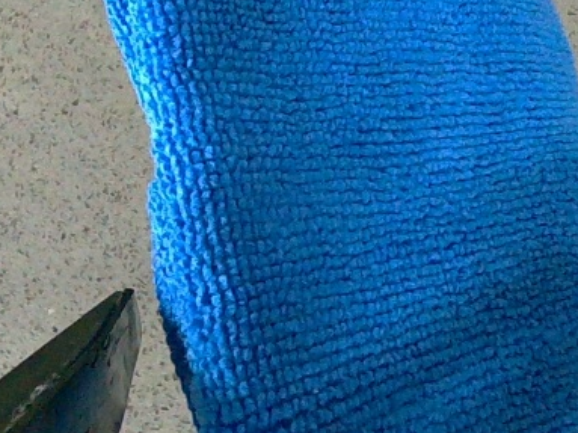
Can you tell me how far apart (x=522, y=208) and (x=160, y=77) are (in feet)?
0.225

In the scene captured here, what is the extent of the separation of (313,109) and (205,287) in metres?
0.034

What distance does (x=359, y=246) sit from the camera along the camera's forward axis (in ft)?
0.306

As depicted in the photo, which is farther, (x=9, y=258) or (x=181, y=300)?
(x=9, y=258)

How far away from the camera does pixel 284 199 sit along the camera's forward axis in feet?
0.293

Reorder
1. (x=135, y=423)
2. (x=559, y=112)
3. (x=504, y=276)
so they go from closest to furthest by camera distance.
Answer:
(x=504, y=276) < (x=559, y=112) < (x=135, y=423)

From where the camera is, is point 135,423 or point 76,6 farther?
point 76,6

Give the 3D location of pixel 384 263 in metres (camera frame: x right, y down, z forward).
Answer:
(0.015, 0.007, 0.094)

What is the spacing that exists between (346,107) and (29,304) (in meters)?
0.220

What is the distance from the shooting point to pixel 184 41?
0.090 meters

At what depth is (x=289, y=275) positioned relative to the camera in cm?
8.6

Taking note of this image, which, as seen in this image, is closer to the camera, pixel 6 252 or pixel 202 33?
pixel 202 33

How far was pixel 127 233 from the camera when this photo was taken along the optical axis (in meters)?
0.272

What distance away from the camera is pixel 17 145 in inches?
11.49

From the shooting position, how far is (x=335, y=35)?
104 mm

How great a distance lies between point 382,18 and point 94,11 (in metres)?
0.232

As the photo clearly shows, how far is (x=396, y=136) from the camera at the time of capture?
0.339 ft

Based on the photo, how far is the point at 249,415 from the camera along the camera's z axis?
0.258ft

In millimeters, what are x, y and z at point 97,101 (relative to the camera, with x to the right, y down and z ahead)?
(-91, -55, 290)

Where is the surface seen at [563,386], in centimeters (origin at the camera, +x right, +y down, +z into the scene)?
(4.7, 2.9, 10.2)

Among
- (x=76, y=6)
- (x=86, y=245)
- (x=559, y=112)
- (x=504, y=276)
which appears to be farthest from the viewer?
(x=76, y=6)

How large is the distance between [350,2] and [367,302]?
0.055 m
